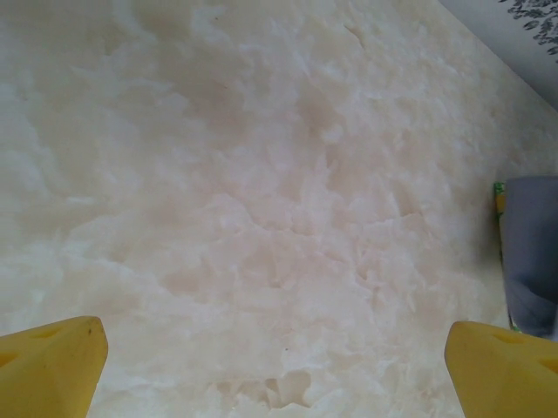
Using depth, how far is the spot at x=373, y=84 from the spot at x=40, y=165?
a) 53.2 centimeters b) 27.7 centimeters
b) 27.7 centimeters
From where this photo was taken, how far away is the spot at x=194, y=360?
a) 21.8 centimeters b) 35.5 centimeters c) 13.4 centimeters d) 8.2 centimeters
a) 21.8 centimeters
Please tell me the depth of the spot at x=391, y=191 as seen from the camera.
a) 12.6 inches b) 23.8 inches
a) 12.6 inches
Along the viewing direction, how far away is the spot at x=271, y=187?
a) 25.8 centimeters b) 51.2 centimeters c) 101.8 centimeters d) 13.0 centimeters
a) 25.8 centimeters
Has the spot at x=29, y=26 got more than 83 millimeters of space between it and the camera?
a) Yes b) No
a) Yes
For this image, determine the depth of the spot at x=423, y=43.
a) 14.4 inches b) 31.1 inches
a) 14.4 inches
